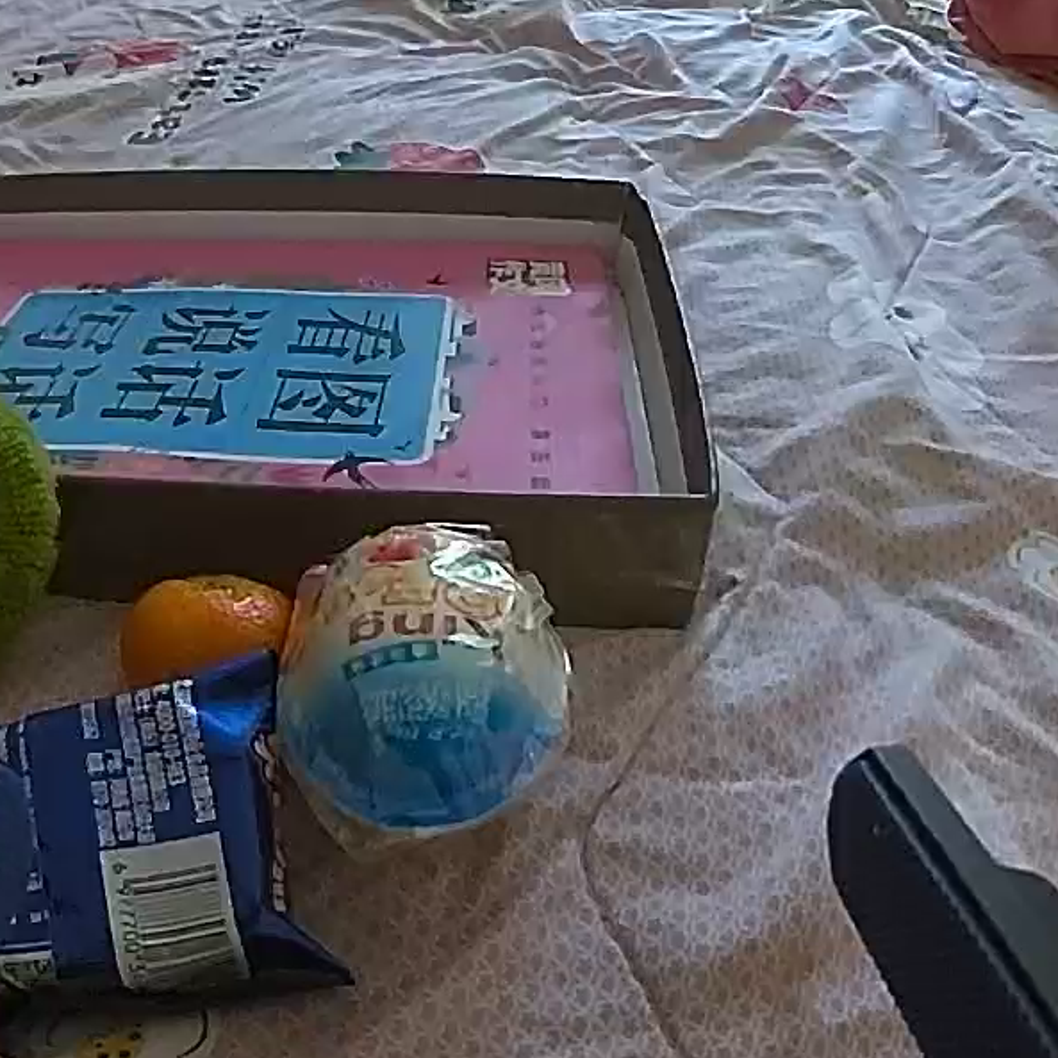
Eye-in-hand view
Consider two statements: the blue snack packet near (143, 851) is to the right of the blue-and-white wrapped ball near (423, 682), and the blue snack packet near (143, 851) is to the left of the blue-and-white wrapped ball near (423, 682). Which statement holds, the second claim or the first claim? the second claim
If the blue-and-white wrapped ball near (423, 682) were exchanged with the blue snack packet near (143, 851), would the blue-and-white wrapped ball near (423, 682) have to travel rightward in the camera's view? no
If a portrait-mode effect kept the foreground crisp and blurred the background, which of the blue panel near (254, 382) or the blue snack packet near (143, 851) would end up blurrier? the blue panel
